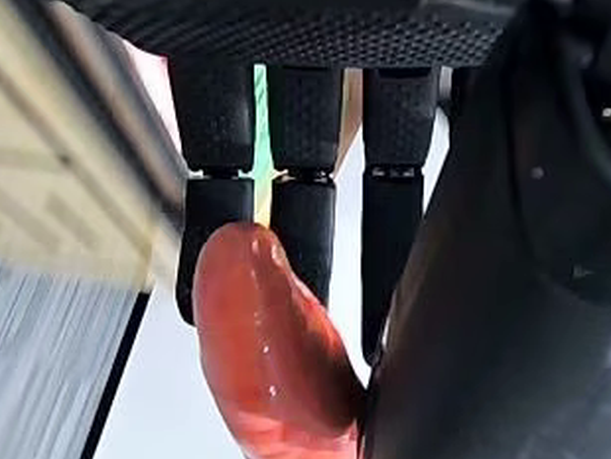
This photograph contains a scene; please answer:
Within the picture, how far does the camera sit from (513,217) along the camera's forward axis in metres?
0.056

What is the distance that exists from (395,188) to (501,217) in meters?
0.078

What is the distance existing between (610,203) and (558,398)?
2.5 centimetres

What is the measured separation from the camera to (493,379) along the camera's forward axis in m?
0.065

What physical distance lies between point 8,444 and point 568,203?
1787 mm

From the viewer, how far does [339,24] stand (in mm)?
84

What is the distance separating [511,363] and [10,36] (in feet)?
1.826

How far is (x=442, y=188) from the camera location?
65 mm

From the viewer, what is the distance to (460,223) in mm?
62

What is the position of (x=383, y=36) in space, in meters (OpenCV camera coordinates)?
(0.010, -0.025, 0.078)

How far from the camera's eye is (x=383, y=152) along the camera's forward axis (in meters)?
0.133

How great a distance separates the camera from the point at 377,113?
13.1 centimetres

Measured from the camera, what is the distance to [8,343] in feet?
4.916

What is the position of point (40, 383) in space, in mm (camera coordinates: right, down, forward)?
(-696, 410, 1666)

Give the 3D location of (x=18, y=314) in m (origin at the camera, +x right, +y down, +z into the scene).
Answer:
(-0.681, 0.205, 1.514)

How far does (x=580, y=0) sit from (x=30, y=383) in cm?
177.9

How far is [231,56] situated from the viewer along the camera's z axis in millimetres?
95
